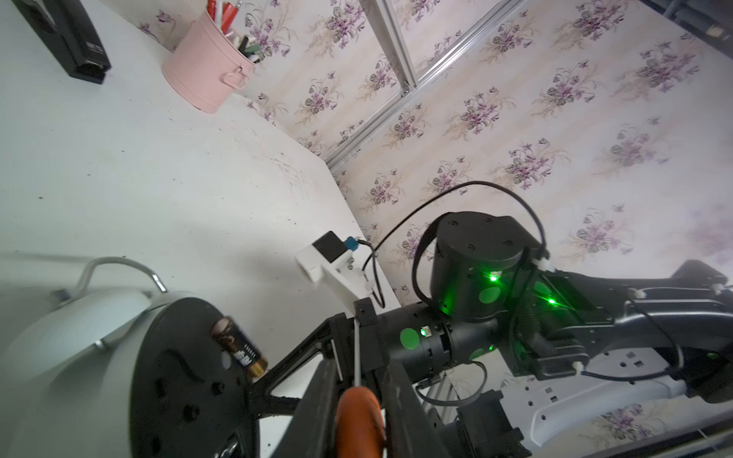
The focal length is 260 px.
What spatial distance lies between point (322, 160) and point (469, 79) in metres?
0.542

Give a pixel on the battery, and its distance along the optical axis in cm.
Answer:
[239, 346], 19.5 cm

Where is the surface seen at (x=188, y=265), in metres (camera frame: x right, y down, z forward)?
(-0.174, 0.038, 0.259)

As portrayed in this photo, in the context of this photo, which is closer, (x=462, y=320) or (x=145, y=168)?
(x=462, y=320)

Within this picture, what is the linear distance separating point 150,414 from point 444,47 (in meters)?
1.013

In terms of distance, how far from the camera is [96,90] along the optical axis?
0.933ft

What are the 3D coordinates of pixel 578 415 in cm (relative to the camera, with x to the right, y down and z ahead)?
(27.6, 22.6, 32.6)

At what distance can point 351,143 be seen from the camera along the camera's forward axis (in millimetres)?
951

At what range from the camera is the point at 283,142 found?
0.682 metres

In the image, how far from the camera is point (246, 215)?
38.0 cm

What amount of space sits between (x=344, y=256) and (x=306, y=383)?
0.161 meters

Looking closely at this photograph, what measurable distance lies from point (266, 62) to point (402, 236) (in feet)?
1.921

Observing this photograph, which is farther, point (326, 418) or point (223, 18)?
point (223, 18)

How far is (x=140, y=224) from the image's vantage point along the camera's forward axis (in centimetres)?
24.2

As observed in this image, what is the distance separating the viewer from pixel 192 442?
0.140 metres

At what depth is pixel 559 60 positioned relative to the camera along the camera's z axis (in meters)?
0.733

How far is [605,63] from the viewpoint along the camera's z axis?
2.256 feet
